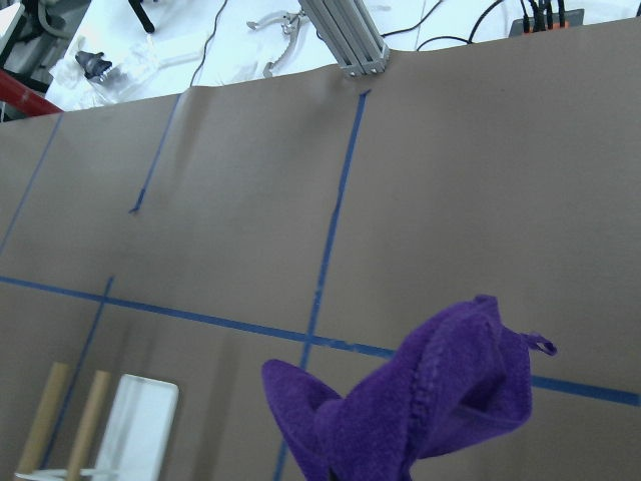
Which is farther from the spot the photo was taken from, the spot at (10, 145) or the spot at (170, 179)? the spot at (10, 145)
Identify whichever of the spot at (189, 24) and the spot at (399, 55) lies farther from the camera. the spot at (189, 24)
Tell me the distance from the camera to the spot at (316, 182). approx. 631 millimetres
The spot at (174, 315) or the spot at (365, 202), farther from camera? the spot at (174, 315)
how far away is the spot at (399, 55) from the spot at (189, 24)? approx. 735 millimetres
